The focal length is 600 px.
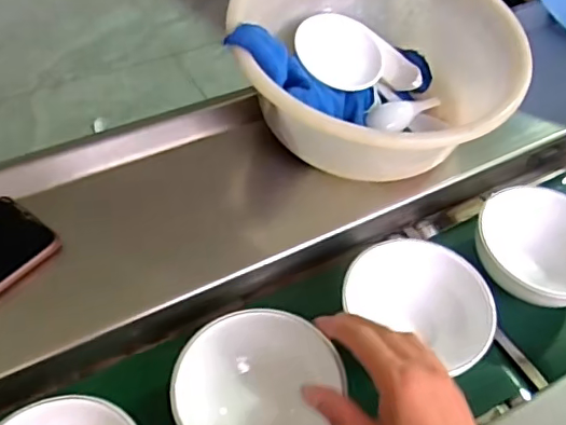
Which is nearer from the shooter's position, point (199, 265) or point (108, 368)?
point (108, 368)

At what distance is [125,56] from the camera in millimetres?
2045

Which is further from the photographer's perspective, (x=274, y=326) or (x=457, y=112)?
(x=457, y=112)

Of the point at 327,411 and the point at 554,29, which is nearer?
the point at 327,411

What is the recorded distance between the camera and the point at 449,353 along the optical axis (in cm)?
48.2

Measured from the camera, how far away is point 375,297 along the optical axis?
1.780 feet

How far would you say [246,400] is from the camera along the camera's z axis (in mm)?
438

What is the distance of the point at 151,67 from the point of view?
2097 mm

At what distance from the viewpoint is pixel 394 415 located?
344 millimetres

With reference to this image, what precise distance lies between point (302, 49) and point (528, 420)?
0.378 metres

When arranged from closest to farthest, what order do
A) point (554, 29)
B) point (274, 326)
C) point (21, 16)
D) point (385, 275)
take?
point (274, 326) → point (385, 275) → point (554, 29) → point (21, 16)

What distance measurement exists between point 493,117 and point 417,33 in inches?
7.73

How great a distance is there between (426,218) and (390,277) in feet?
0.305

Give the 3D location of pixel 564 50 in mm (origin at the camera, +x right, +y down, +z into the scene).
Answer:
(348, -200, 729)

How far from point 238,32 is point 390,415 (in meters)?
0.318

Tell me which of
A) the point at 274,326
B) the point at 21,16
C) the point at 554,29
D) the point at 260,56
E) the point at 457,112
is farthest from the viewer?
the point at 21,16

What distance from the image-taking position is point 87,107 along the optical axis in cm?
201.2

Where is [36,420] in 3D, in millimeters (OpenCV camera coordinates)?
(-163, 137, 408)

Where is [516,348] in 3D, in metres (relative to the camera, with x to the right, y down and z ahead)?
(0.198, 0.115, 0.504)

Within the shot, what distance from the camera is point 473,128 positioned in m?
0.478

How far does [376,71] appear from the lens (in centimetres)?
60.0

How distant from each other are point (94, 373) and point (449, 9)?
0.470 metres

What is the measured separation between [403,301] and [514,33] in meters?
0.263
